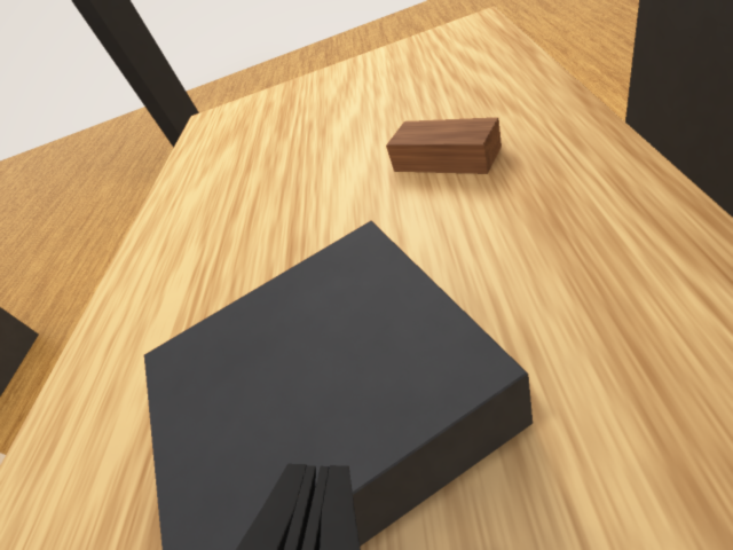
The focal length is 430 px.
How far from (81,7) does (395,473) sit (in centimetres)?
266.7

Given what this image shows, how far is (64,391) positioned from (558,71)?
1.915 feet

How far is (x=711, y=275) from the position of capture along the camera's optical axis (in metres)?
0.26

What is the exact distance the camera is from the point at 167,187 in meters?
0.59

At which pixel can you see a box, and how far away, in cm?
(326,393), 21.8 cm

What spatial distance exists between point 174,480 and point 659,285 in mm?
293

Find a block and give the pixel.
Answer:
(446, 146)

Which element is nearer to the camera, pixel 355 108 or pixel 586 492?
pixel 586 492

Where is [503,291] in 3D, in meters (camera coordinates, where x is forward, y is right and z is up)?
(0.294, 0.094, -0.011)

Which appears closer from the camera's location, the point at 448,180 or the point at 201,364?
the point at 201,364

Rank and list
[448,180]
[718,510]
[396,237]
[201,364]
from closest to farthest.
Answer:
[718,510] < [201,364] < [396,237] < [448,180]

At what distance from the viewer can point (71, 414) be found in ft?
1.12

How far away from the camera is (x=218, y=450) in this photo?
0.705 feet

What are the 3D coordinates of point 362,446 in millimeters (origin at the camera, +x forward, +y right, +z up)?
(193, -2, -77)

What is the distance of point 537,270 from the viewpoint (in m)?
0.30

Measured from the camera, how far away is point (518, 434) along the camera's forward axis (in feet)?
0.74

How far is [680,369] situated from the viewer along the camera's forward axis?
0.22 metres

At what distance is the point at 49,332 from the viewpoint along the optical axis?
212.8 cm

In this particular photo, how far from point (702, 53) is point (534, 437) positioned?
658 mm
